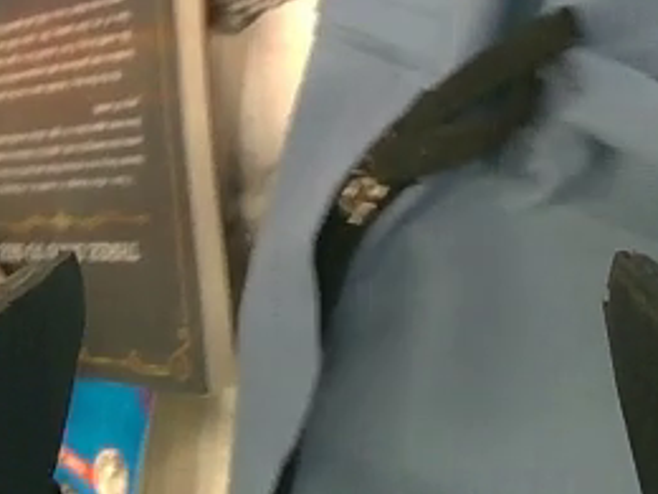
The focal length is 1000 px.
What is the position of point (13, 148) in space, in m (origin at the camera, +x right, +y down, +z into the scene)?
(-0.121, -0.038, 0.385)

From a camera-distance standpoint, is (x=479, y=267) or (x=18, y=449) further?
(x=479, y=267)

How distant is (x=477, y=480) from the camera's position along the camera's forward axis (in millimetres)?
244

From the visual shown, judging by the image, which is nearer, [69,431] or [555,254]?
[555,254]

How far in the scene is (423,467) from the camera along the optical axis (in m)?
0.246

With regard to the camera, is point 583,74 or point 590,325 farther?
point 590,325

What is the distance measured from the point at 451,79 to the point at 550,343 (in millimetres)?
72

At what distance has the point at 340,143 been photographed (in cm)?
22.7

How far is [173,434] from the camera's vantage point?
377 mm

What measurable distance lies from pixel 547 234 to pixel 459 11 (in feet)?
0.192

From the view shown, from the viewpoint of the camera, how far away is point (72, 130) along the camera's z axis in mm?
360

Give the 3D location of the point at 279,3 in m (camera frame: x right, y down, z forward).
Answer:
(-0.017, -0.083, 0.332)

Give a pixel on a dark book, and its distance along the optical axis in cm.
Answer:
(56, 46), 35.9 cm

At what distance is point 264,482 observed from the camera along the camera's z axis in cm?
22.4

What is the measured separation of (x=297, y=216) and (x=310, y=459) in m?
0.059

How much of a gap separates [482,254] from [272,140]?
124 mm

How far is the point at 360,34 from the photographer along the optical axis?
225mm

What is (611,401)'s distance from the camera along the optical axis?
23.1 centimetres
